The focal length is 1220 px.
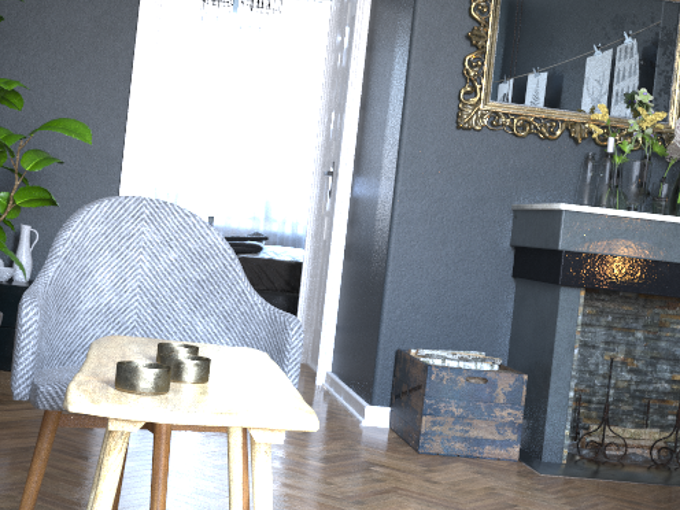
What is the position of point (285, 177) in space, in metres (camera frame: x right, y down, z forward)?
(-0.47, -0.68, 10.60)

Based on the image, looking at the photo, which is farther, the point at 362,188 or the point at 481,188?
the point at 362,188

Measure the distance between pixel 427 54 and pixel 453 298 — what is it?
3.34 feet

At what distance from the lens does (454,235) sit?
506cm

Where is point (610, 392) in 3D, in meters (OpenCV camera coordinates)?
(1.14, 0.58, 5.15)

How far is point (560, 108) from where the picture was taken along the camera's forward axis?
16.7 feet

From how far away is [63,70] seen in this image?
5.89 metres

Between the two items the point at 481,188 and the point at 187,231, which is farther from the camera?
the point at 481,188

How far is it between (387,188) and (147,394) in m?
3.69

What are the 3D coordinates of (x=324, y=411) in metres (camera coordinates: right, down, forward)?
(-0.07, 0.68, 5.25)

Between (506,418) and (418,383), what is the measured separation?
13.7 inches

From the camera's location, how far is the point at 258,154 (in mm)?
10612

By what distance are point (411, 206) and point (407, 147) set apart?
0.80 feet

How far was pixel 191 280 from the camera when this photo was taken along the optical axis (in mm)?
2936

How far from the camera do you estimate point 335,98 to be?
699 centimetres

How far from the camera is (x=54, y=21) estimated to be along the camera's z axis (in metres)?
5.88

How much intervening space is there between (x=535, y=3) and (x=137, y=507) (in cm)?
287

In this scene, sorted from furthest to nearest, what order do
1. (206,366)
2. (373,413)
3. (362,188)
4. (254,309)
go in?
(362,188) → (373,413) → (254,309) → (206,366)

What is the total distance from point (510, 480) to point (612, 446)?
0.84 m

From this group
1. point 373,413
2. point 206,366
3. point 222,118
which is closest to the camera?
point 206,366

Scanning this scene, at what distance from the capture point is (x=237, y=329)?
290cm

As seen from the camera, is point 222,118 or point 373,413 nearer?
point 373,413

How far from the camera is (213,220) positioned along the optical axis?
1079cm
